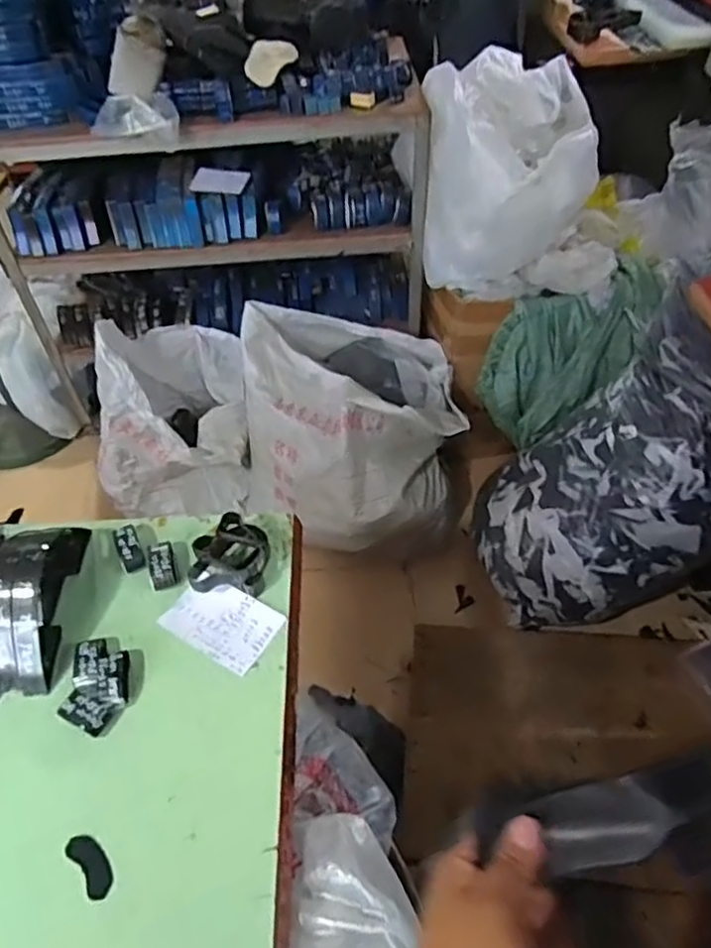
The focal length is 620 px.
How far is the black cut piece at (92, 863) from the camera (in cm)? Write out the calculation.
Edge pixels: (73, 836), (106, 898)
Real size ≈ 7.7 cm
Apparent size = √((106 − 73)² + (898 − 836)²) = 70 px
Depth = focal length × real size / apparent size = 620 × 7.7 / 70 = 68.2 cm
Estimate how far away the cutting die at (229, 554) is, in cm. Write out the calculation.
Edge pixels: (234, 512), (234, 587)
Real size ≈ 10.9 cm
Apparent size = 587 − 512 = 75 px
Depth = focal length × real size / apparent size = 620 × 10.9 / 75 = 90.1 cm
